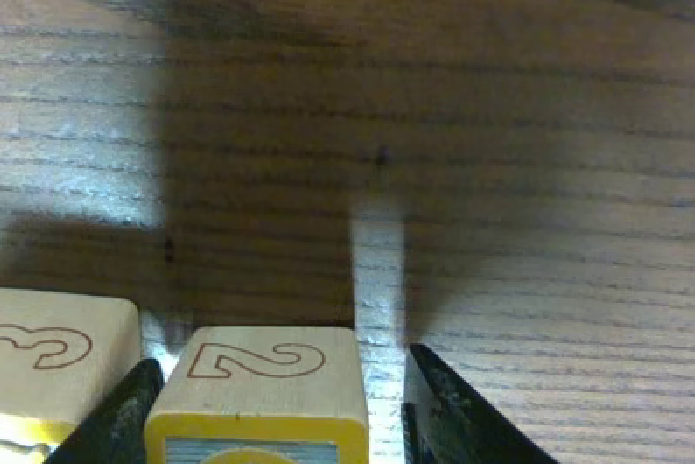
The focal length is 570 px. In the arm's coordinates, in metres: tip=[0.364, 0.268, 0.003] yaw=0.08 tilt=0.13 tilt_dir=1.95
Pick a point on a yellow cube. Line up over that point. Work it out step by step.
Yellow cube: at (259, 426)
Where the gripper would land: (269, 405)
Gap right in the picture ~ -0.001 m
Gap up in the picture ~ 0.010 m, ignoring height (the point only appears below the landing spot because of the viewpoint)
Picture right, in the arm's axes = (cos(yaw), sin(yaw)) = (cos(0.08), sin(0.08)) = (0.997, 0.080)
Picture up, in the arm's axes = (-sin(yaw), cos(yaw)) = (-0.080, 0.997)
Move = gap right * picture right + gap up * picture up = -0.001 * (0.997, 0.080) + 0.010 * (-0.080, 0.997) = (-0.002, 0.010) m
New position = tip + move = (0.364, 0.268) + (-0.002, 0.010) = (0.362, 0.278) m
Distance to move = sqrt((-0.002)**2 + 0.010**2) = 0.010 m
Lined up to begin with (within 0.02 m)? 0.010 < 0.02, so yes
